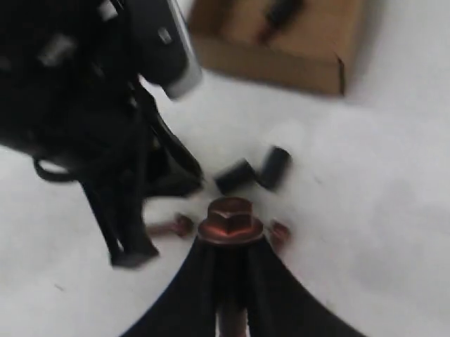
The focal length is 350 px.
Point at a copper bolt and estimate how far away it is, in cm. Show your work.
Location: (180, 226)
Endpoints: (149, 225), (193, 225)
Span in pixels = 193 − 149 = 44 px
Real span ≈ 3.1 cm
Depth = focal length × real span ÷ span in pixels = 350 × 3.1 ÷ 44 = 24.7 cm
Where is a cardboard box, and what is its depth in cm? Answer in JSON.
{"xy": [216, 26], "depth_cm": 28.0}
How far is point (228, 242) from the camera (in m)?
0.098
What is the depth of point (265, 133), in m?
0.246
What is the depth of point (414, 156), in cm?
23.4
